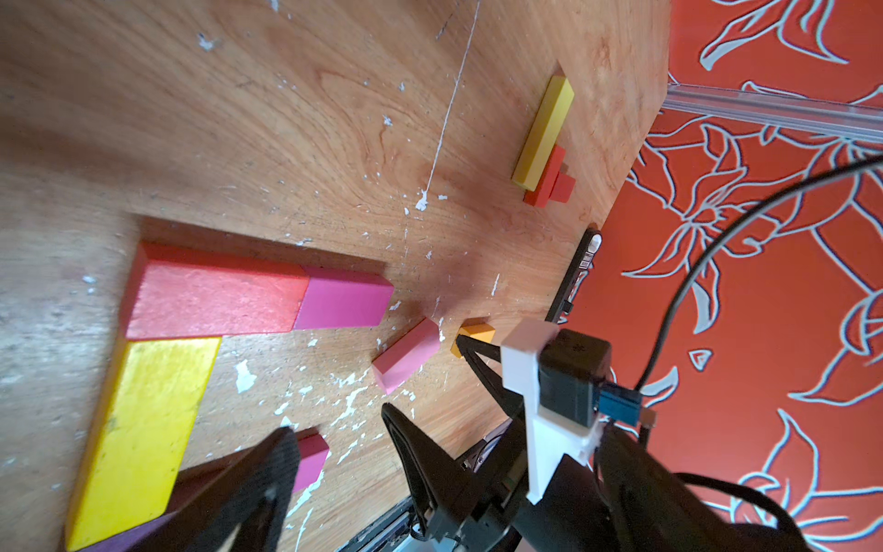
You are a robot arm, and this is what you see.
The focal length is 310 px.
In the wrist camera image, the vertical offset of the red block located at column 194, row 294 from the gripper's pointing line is 2.7 centimeters up.
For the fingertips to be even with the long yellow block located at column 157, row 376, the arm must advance 2.6 centimeters.
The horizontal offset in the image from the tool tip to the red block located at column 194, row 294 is 9.5 centimeters left.
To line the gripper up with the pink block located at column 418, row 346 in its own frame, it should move 2.3 centimeters left and 8.3 centimeters down.
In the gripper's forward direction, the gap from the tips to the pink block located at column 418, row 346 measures 14.0 centimeters.
